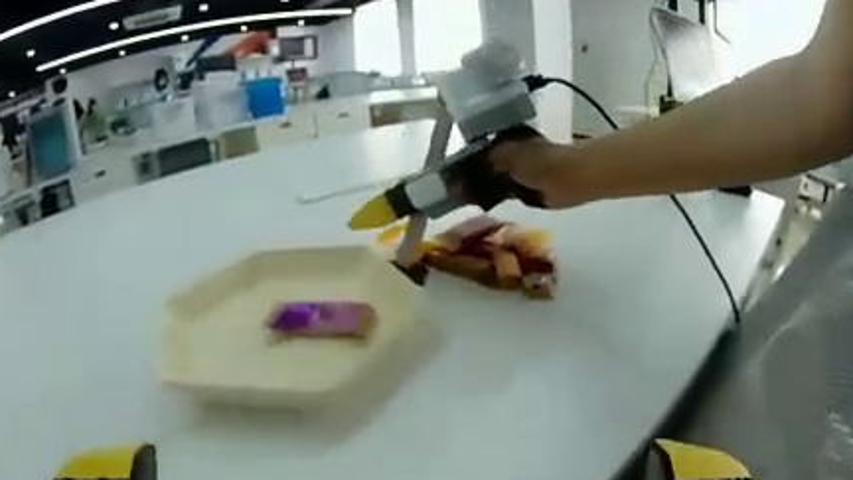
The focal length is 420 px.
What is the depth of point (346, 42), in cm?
553.2
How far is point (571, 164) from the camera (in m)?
0.30
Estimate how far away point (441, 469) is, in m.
0.20
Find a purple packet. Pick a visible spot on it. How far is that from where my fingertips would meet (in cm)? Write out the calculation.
Where the fingertips would meet: pixel (392, 431), depth ~ 12.4 cm
Purple packet: pixel (297, 319), depth ~ 30.5 cm
Forward = object depth - fingertip depth = 30.5 - 12.4 = 18.1 cm
Right of the fingertips ~ -7.5 cm
Down from the fingertips ~ -1.4 cm
Straight-line distance = sqrt(forward**2 + right**2 + down**2) = sqrt(18.1**2 + (-7.5)**2 + (-1.4)**2) = 19.6 cm
